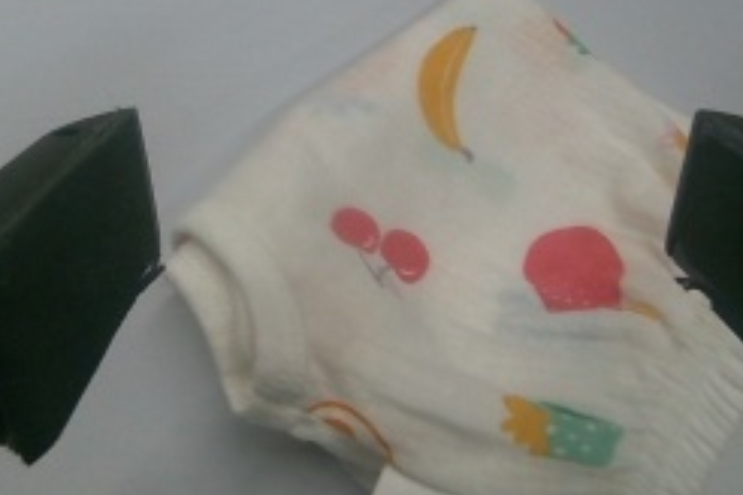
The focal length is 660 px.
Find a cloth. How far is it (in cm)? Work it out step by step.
Pixel: (424, 273)
Endpoints: (280, 121), (707, 466)
Apparent span = √((707 − 280)² + (466 − 121)²) = 549 px
True span ≈ 13.3 cm
Depth = focal length × true span / apparent span = 660 × 13.3 / 549 = 16.0 cm
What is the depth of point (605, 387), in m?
0.151
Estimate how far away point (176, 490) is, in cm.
15.3
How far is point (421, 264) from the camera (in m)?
0.176
